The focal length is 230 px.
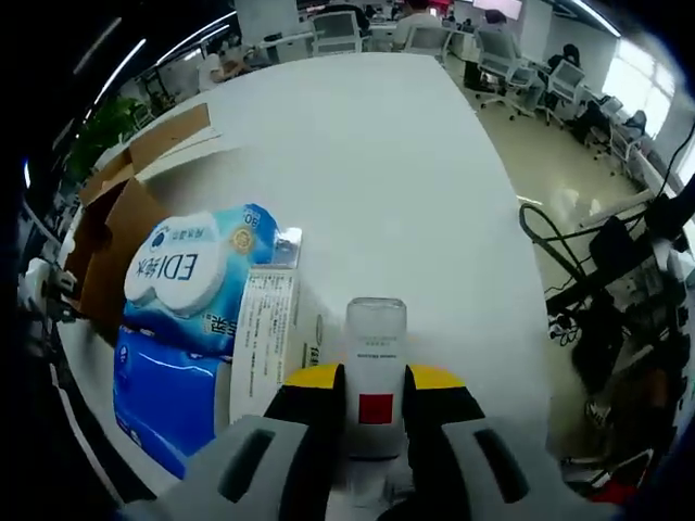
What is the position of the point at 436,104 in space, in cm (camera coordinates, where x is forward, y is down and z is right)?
(30.7, -27.7, 13.0)

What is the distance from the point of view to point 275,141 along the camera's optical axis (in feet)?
0.915

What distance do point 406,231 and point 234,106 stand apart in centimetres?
54.6

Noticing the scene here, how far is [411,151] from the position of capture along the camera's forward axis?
243 millimetres

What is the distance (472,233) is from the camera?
0.614 ft

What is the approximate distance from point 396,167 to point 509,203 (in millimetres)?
130

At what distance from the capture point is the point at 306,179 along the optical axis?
23.2 centimetres

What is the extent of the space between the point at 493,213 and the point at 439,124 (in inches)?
6.82

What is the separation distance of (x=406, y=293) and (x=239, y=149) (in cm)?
32.1

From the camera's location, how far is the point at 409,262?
0.180m

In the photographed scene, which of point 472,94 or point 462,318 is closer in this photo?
point 462,318

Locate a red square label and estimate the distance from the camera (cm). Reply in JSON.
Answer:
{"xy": [376, 409], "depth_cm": 9.3}

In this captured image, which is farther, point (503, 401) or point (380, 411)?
point (503, 401)

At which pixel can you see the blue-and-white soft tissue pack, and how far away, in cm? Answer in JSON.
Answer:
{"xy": [190, 299], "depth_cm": 10.0}

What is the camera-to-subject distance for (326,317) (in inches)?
6.50

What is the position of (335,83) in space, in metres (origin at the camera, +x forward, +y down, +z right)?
(0.383, -0.402, -0.056)

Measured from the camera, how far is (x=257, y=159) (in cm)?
26.3

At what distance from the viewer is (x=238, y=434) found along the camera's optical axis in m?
0.049

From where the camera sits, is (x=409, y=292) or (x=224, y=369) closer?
(x=224, y=369)

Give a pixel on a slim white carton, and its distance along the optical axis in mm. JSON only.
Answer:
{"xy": [261, 339], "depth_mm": 97}

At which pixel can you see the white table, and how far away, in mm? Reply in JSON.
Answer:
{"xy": [369, 163], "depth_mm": 236}
